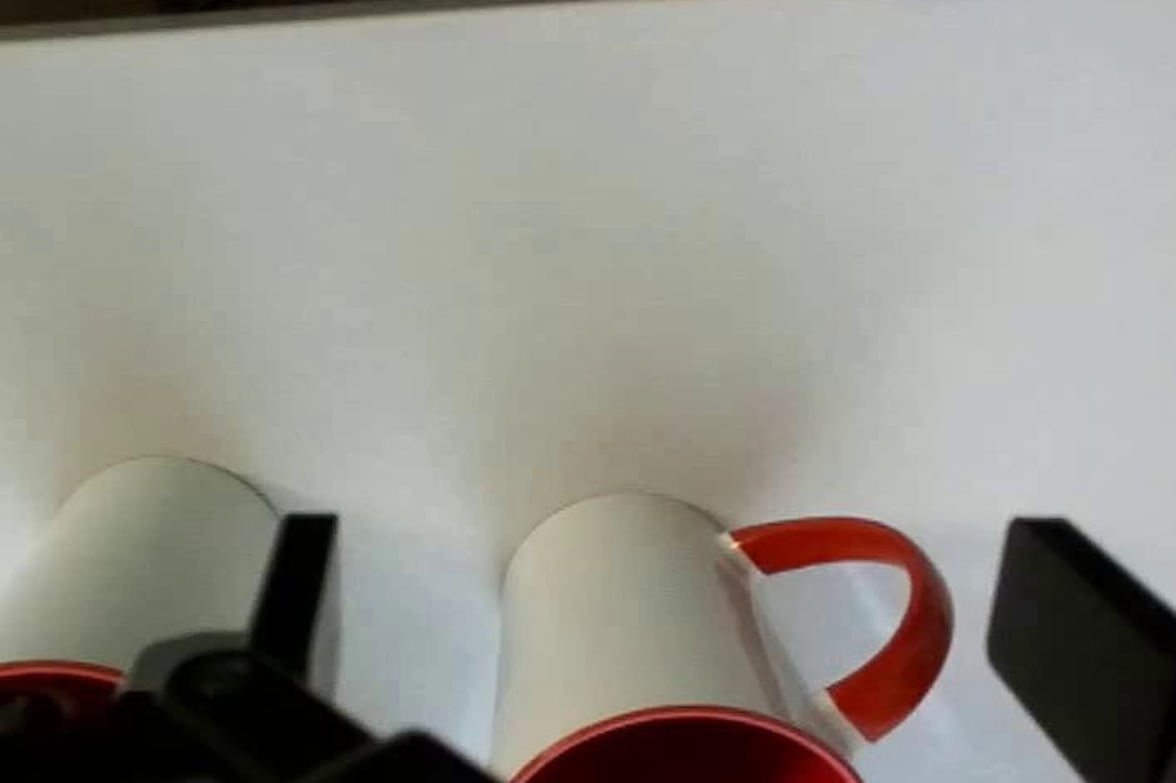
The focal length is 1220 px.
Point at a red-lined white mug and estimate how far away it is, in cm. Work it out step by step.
Pixel: (621, 640)
Edges: (503, 658), (929, 688)
Apparent size = √((929 - 503)² + (688 - 658)²) = 427 px
Physical size ≈ 10.5 cm
Distance from the camera = focal length × physical size / apparent size = 1220 × 10.5 / 427 = 30.0 cm
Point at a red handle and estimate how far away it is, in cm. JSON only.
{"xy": [880, 690], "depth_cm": 27.7}
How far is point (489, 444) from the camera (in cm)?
35.8
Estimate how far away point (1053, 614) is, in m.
0.146
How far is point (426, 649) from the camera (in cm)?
39.0
